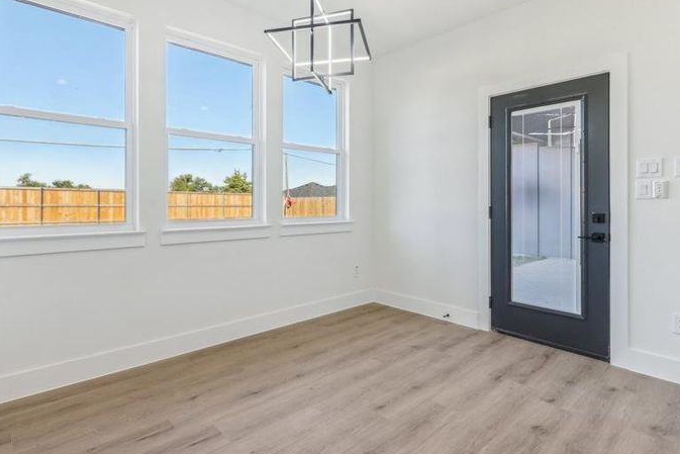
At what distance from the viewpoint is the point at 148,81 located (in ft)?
9.26

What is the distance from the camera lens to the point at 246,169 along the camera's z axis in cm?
362

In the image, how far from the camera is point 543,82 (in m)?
3.46

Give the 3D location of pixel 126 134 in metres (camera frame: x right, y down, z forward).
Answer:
(-1.61, -0.70, 2.79)

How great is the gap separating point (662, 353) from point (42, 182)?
440 cm

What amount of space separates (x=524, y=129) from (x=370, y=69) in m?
1.97

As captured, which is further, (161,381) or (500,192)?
(500,192)

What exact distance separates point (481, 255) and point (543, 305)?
640 millimetres

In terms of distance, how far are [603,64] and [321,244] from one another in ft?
9.31

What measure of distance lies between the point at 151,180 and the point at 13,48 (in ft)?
3.95

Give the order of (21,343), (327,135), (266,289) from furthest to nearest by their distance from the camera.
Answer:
(327,135)
(266,289)
(21,343)

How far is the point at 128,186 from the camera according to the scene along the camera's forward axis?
2.83 m

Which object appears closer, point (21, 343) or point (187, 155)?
point (21, 343)

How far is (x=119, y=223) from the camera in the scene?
2.82m

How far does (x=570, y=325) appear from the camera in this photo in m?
3.47

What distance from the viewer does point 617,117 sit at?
10.2 ft

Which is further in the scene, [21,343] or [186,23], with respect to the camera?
[186,23]

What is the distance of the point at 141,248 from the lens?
113 inches

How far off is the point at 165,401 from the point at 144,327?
72cm

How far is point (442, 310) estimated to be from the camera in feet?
14.1

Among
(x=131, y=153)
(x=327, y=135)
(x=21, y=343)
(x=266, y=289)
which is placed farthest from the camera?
(x=327, y=135)

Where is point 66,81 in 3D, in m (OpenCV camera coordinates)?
(-1.91, -1.01, 2.50)

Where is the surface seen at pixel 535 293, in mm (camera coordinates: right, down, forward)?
(1657, 558, 3675)
